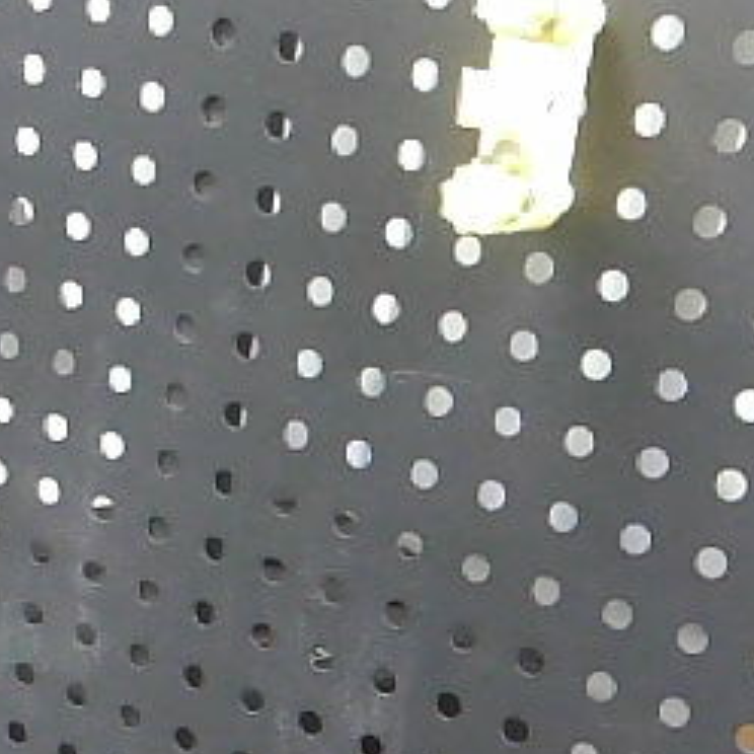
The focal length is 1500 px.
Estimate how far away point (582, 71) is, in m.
0.284
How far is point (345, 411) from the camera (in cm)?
32.8
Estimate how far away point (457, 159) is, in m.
0.305
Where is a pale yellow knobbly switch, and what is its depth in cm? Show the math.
Pixel: (521, 95)
Endpoints: (460, 91), (586, 111)
Apparent size = sqrt((586 - 460)**2 + (111 - 91)**2) = 128 px
True size ~ 2.4 cm
Distance = focal length * true size / apparent size = 1500 * 2.4 / 128 = 28.1 cm
